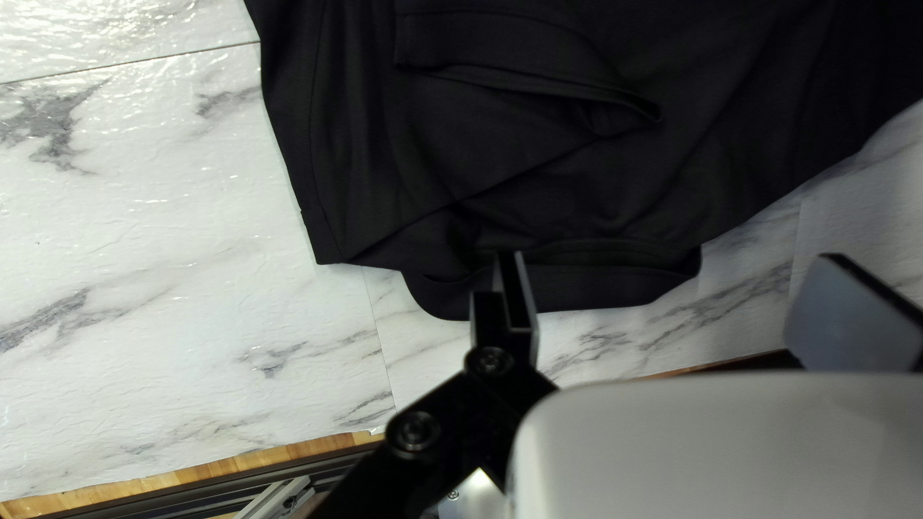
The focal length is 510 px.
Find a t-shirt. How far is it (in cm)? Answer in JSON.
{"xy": [575, 132], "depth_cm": 29.6}
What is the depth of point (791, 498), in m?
0.06
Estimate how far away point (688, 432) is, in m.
0.07
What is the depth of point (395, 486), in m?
0.09
